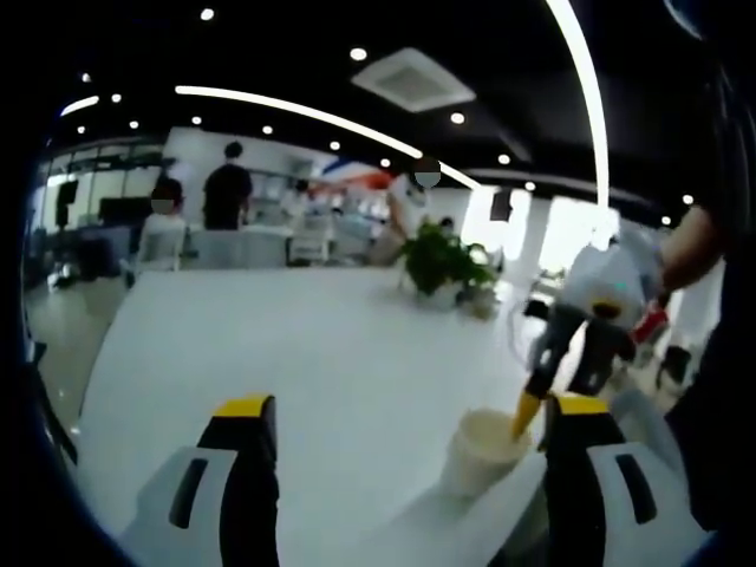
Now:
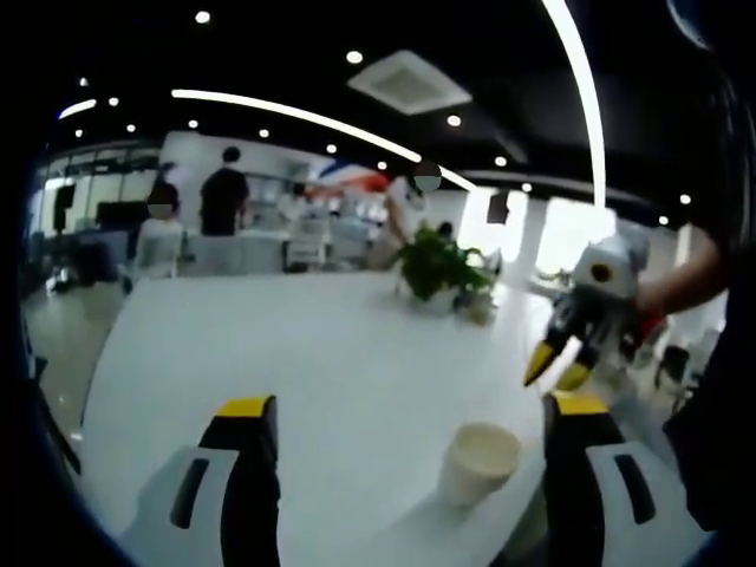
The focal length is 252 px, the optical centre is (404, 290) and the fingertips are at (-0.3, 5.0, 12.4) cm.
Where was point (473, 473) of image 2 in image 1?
[477, 459]
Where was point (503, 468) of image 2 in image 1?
[510, 453]
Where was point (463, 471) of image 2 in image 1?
[468, 460]
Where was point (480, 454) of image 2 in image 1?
[485, 438]
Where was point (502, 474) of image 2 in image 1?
[509, 459]
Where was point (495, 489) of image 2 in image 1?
[501, 478]
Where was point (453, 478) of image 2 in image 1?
[457, 467]
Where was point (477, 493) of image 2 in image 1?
[482, 482]
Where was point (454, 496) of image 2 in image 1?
[457, 487]
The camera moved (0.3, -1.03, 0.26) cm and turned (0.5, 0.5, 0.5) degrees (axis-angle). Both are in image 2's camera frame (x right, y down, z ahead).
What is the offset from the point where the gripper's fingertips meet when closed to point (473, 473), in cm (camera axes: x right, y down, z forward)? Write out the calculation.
Same point in image 1: (477, 459)
Lens distortion: too large to triangulate
Depth ≈ 16.7 cm
Right of the camera ≈ 5.9 cm
Down from the camera ≈ 15.5 cm
Offset = (right, down, depth) - fingertips = (5.9, 15.5, 16.7) - (-0.3, 5.0, 12.4) = (6.2, 10.5, 4.3) cm
Would closing now pinch that exact spot? no
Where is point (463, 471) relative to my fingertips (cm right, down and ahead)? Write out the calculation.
Same point in image 1: (468, 460)
Lens distortion: too large to triangulate
Depth ≈ 17.3 cm
Right of the camera ≈ 5.1 cm
Down from the camera ≈ 15.7 cm
Offset = (right, down, depth) - fingertips = (5.1, 15.7, 17.3) - (-0.3, 5.0, 12.4) = (5.4, 10.7, 4.9) cm
Would closing now pinch that exact spot? no
